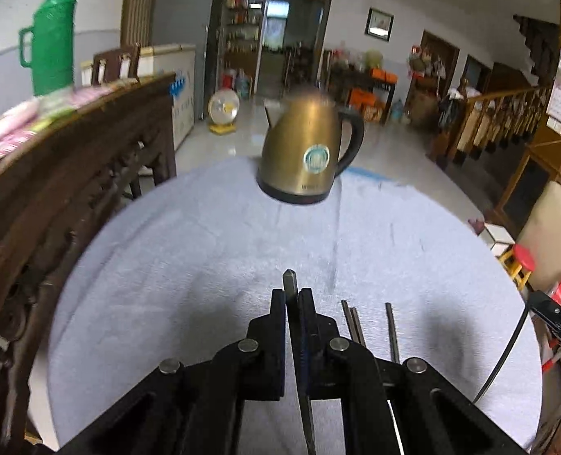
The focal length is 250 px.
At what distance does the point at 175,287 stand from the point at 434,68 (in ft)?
17.93

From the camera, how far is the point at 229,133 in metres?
2.34

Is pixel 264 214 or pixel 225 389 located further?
pixel 264 214

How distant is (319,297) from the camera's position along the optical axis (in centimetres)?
33.3

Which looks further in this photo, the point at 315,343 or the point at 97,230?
the point at 97,230

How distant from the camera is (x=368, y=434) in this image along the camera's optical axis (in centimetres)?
4.2

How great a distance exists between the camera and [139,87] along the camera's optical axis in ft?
1.40

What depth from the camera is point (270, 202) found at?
1.593 ft

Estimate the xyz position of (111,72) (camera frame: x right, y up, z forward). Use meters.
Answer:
(-0.809, 0.739, 0.822)

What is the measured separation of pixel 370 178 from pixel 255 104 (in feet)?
10.75

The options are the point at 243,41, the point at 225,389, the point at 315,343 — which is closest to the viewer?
the point at 225,389

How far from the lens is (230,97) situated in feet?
7.02

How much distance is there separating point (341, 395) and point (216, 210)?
41.4cm

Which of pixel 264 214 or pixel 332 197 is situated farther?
pixel 332 197

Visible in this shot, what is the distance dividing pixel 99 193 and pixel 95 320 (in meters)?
0.24

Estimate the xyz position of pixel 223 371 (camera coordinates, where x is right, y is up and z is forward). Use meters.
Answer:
(-0.018, -0.044, 0.066)

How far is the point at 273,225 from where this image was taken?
434 millimetres

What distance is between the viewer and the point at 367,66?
3.34m

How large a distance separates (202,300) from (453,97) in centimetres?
313.8

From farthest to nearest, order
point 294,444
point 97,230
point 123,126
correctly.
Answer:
point 123,126, point 97,230, point 294,444

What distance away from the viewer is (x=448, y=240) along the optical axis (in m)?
0.47

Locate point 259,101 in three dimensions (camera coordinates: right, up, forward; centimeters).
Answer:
(-34.1, 195.2, 352.8)

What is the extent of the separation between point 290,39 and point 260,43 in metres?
0.60
